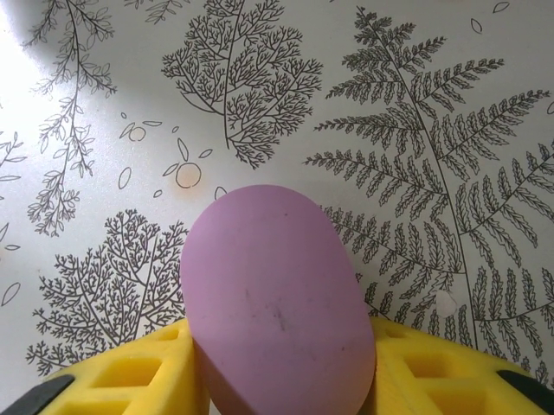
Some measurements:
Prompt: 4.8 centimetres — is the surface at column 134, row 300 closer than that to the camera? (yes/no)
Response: No.

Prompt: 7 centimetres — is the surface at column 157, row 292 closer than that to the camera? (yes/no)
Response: No.

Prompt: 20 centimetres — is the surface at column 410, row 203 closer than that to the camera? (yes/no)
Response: Yes.

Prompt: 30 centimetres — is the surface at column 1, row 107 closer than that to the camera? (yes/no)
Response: Yes.

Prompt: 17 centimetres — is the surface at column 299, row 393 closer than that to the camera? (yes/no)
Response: Yes.

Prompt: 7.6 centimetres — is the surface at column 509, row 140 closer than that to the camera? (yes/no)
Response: No.

